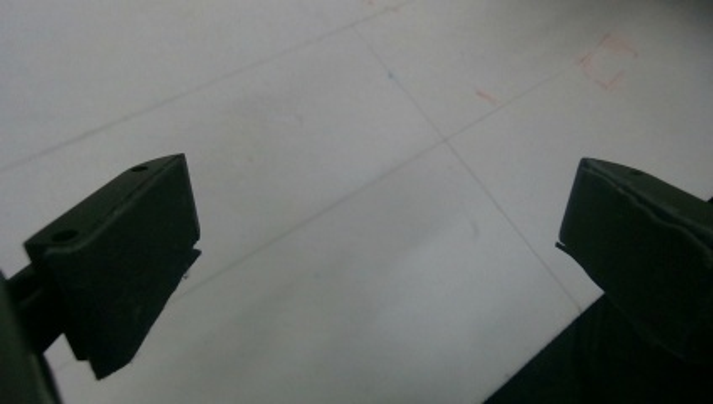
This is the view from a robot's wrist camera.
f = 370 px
The photo places the spot at pixel 575,27 at a depth of 244 millimeters.
A string stretched from the table near 609,58 to the spot at pixel 575,27 would measure 30 millimeters.
The straight-line distance between the spot at pixel 190,231 and the spot at pixel 470,169 is 150 millimeters.
The spot at pixel 433,122 and the table near 609,58 differ in depth, and the closer of them is the spot at pixel 433,122.
Comparing the spot at pixel 365,36 and the spot at pixel 621,241, the more distant object is the spot at pixel 365,36.
Of the spot at pixel 190,231 and the spot at pixel 470,169, the one nearer the lens is the spot at pixel 190,231.
The spot at pixel 671,290 is at a depth of 61 millimeters.
